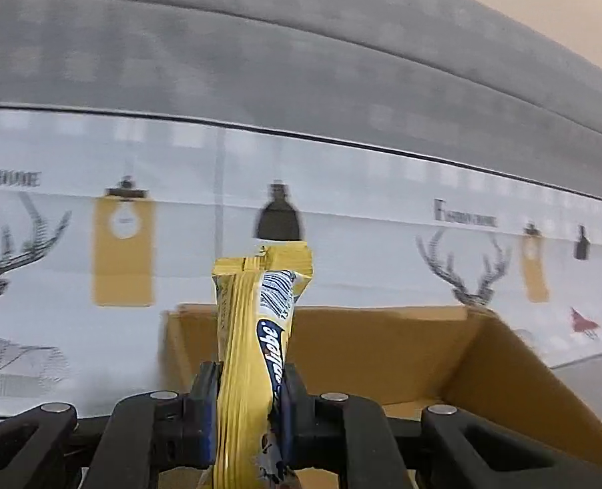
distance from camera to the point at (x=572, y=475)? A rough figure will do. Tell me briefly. I'd say 7 cm.
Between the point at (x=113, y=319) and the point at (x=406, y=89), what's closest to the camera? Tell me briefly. I'd say the point at (x=113, y=319).
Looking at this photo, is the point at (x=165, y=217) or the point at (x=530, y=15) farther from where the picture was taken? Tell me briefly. The more distant is the point at (x=530, y=15).
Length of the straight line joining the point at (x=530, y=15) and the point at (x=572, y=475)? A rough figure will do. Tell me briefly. Roughly 99 cm in a straight line.
